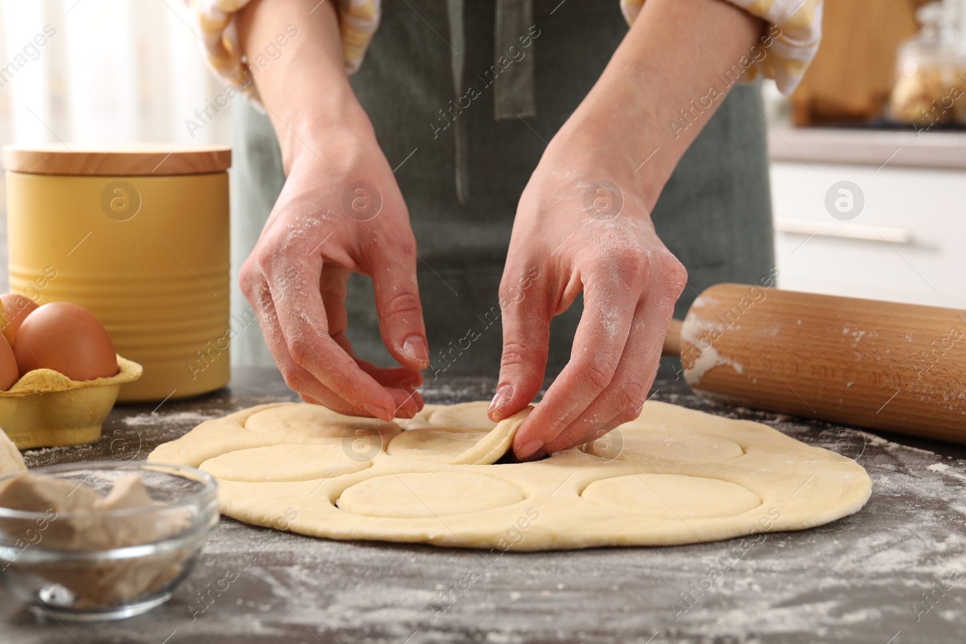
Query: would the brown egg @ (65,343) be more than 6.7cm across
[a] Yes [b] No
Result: [b] No
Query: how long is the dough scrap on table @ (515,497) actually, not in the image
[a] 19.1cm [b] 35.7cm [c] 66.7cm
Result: [b] 35.7cm
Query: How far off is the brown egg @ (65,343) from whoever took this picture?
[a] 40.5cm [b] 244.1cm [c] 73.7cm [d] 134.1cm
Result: [c] 73.7cm
